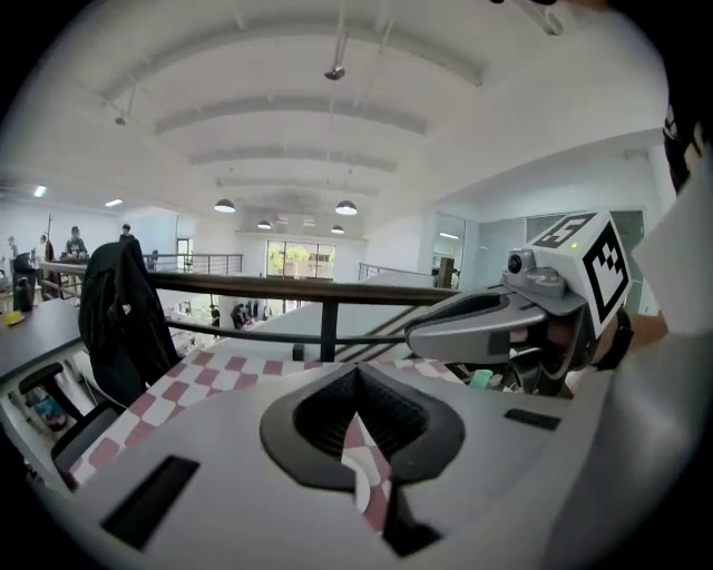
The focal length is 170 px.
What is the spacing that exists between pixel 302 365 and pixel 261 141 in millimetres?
4422

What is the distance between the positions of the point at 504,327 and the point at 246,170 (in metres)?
5.438

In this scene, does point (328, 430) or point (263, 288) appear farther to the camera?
point (263, 288)

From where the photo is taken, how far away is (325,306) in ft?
1.980

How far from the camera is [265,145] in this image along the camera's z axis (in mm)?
2856

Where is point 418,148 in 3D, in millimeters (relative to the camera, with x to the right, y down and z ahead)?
(1314, -2824, 2826)

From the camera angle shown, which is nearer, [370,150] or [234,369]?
[234,369]

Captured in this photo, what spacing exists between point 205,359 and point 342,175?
4.774 meters

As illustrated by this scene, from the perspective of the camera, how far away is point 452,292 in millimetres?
673

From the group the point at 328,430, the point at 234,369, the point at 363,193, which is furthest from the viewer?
the point at 363,193

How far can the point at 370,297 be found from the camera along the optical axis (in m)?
0.607

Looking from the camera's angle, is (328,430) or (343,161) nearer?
(328,430)

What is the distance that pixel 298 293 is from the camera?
55.9cm

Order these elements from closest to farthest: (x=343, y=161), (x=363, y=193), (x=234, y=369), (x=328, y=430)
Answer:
(x=328, y=430)
(x=234, y=369)
(x=343, y=161)
(x=363, y=193)

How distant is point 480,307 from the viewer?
0.464ft

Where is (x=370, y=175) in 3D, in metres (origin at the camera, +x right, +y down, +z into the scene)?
(0.398, -2.842, 3.940)

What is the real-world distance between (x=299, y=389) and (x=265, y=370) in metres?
0.539

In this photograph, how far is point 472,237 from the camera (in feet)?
11.221

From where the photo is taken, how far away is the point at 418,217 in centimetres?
328.4

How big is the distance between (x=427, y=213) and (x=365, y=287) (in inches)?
130.96

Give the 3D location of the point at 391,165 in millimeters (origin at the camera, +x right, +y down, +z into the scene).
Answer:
(893, -2917, 3583)

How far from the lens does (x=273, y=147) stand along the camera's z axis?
9.751ft

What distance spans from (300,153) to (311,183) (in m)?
1.206
